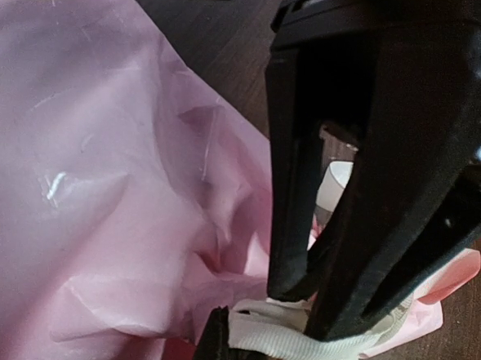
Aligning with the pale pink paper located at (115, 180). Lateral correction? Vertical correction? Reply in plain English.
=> The offset is 3.0 centimeters left and 5.8 centimeters up.
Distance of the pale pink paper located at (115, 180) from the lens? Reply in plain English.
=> 6.7 centimeters or so.
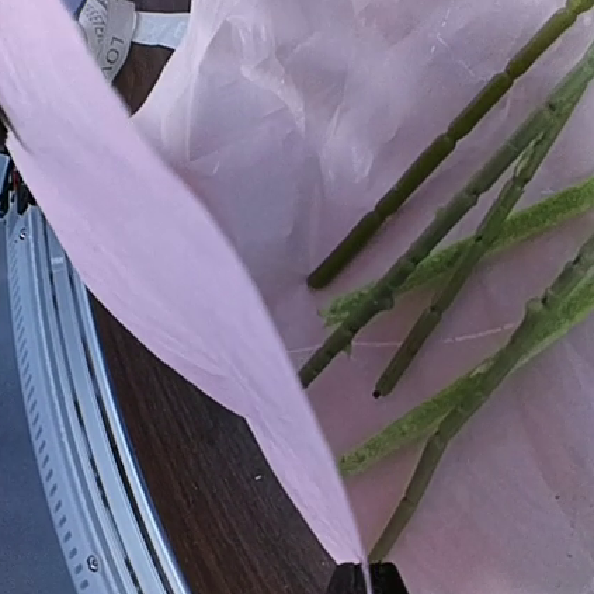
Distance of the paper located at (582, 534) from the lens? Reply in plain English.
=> 10.5 centimeters or so.
